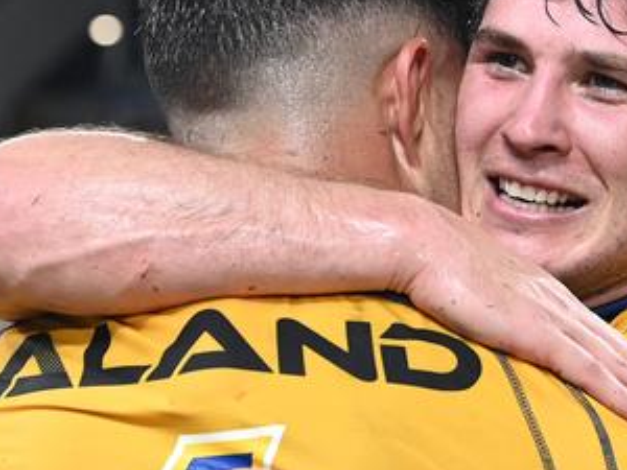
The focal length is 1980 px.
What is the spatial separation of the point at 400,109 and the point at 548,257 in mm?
486

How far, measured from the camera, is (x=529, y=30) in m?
2.75

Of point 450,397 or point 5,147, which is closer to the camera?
point 450,397

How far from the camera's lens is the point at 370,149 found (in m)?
2.45

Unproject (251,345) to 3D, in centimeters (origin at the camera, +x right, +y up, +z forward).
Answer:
(-7, -12, 220)

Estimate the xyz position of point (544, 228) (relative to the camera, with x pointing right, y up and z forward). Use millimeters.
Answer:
(333, 9, 2863)

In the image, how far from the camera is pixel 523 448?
2148mm

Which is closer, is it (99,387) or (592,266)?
(99,387)

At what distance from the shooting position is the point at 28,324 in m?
2.43

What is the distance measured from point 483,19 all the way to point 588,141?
23 cm

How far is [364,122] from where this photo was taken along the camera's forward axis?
2.42m

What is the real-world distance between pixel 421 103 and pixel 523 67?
0.36m

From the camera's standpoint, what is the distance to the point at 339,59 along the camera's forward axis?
2.37 metres

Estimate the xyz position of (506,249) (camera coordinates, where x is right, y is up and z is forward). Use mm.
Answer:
(243, -18, 2495)

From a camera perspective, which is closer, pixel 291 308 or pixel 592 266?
pixel 291 308

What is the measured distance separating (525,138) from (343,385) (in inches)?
29.5

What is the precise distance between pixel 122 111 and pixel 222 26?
40450 mm

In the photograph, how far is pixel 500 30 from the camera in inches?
109

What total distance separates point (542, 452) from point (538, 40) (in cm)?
77

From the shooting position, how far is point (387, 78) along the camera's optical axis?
242cm

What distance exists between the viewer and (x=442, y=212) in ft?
8.07
